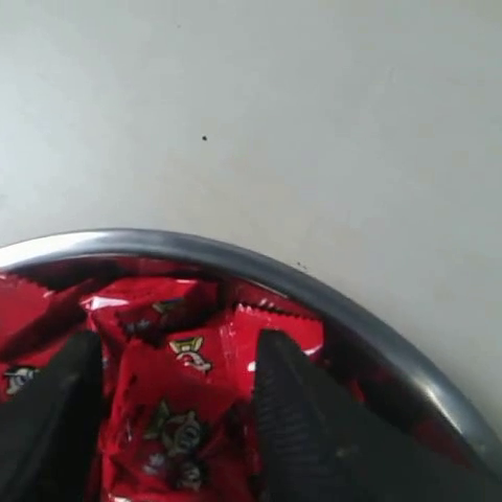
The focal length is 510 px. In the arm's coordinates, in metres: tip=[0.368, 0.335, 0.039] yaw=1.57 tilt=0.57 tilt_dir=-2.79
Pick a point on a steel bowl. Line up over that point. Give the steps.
Steel bowl: at (56, 260)
Where the gripper would land: (203, 355)
Error right in the picture ≈ -0.042 m
Error up in the picture ≈ 0.027 m
Picture right, in the arm's axes = (cos(yaw), sin(yaw)) = (cos(1.57), sin(1.57)) = (0.001, 1.000)
Picture up, in the arm's axes = (-sin(yaw), cos(yaw)) = (-1.000, 0.001)
Move = error right * picture right + error up * picture up = -0.042 * (0.001, 1.000) + 0.027 * (-1.000, 0.001) = (-0.027, -0.042) m
Goal = tip + move = (0.368, 0.335) + (-0.027, -0.042) = (0.341, 0.293) m
Distance to move = sqrt((-0.027)^2 + (-0.042)^2) = 0.050 m
Lined up already (within 0.02 m)? 0.050 >= 0.02, so no
